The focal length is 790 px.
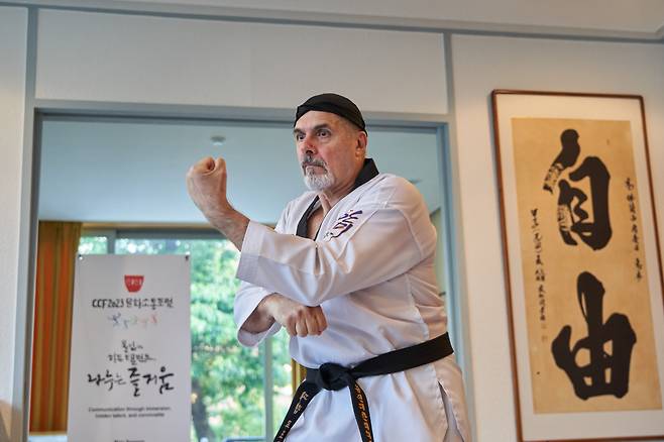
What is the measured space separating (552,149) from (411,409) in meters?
2.19

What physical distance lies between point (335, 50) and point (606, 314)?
154 cm

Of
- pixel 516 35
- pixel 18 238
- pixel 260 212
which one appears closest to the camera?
pixel 18 238

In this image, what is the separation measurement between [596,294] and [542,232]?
1.10 ft

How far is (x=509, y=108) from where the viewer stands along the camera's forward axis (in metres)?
3.29

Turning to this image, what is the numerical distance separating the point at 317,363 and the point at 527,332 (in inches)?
73.3

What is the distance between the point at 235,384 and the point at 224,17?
4636 millimetres

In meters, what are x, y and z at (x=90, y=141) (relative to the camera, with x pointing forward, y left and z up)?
(4.67, 1.43, 0.47)

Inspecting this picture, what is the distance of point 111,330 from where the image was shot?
327cm

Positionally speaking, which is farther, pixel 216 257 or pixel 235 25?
pixel 216 257

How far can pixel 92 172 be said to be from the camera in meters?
5.35

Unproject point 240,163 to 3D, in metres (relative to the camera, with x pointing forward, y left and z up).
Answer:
(5.13, 0.59, 0.37)

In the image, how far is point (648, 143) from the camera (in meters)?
3.38

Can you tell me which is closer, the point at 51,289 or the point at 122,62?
the point at 122,62

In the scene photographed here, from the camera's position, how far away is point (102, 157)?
5035mm

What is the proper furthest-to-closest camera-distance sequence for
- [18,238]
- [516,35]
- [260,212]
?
1. [260,212]
2. [516,35]
3. [18,238]

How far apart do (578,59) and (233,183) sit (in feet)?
9.47

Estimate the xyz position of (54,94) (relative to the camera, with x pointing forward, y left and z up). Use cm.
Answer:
(297, 104, 48)

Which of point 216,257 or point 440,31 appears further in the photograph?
point 216,257

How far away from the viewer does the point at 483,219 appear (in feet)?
10.5

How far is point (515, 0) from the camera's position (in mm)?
3166

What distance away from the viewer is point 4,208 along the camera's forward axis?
2.86 meters

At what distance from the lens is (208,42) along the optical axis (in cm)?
315
